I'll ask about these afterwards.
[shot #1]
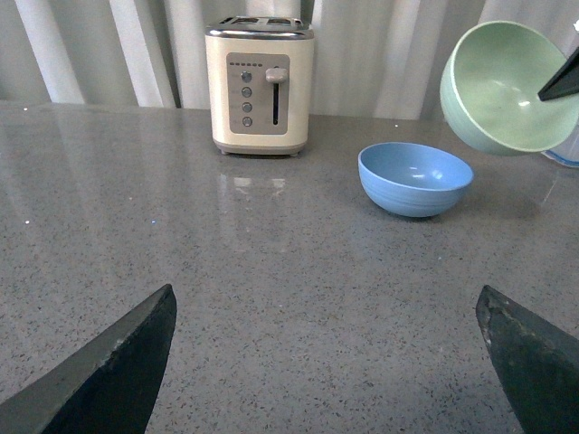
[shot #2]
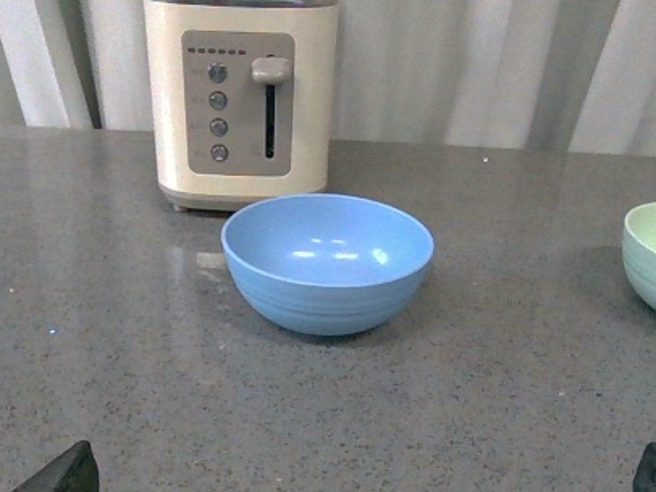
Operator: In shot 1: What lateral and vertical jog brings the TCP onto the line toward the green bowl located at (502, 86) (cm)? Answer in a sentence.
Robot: The offset is 23.2 cm right and 0.1 cm up.
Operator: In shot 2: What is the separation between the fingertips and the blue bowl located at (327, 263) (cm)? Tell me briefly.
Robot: Looks like 38.2 cm.
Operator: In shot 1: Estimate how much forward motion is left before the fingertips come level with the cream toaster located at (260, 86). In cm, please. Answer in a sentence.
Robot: I'd say 44.2 cm.
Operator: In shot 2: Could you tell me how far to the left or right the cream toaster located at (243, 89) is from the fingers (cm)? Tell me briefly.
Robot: 5.2 cm left.
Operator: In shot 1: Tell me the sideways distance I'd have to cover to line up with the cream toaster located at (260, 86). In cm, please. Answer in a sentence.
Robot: It's 4.8 cm left.
